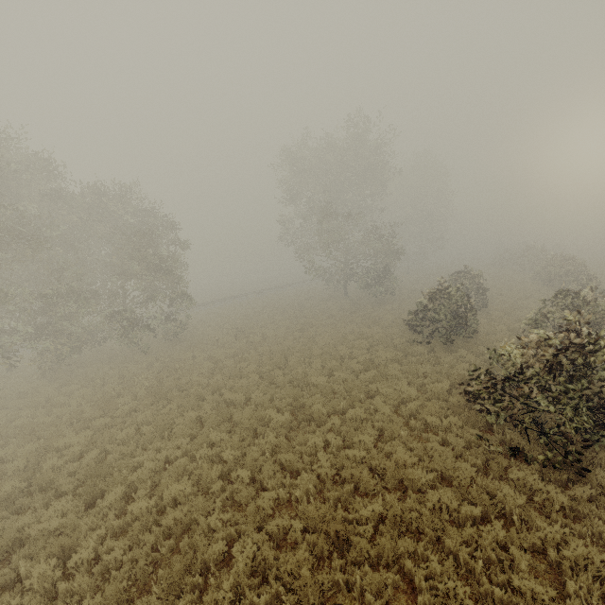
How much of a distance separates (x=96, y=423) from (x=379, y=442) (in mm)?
10785

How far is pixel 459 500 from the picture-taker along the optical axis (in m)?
6.91

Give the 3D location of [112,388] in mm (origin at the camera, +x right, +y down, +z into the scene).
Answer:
(-9322, 4187, 14805)

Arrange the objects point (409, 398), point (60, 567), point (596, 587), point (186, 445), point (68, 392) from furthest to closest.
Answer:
point (68, 392), point (409, 398), point (186, 445), point (60, 567), point (596, 587)

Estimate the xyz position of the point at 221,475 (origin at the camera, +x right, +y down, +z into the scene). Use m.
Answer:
(-2.36, 5.06, 8.83)

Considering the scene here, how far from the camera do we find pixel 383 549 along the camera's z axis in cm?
597

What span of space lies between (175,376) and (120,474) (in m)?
7.92

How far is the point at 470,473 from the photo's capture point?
783 cm

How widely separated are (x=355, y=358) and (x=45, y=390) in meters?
16.5

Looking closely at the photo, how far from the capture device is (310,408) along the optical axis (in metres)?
11.8

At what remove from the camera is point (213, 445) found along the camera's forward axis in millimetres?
10500

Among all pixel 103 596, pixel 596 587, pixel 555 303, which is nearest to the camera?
pixel 596 587

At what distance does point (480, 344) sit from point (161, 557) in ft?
52.8

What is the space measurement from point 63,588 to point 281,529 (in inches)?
172

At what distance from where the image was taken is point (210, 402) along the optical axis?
13141 millimetres

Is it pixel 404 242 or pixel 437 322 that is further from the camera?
pixel 404 242

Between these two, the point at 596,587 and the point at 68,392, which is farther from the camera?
the point at 68,392

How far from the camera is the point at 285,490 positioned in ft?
25.6

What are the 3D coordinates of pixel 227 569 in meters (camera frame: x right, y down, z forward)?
(-1.55, 5.51, 6.24)

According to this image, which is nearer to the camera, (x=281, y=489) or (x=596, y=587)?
(x=596, y=587)

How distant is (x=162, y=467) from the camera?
30.5ft
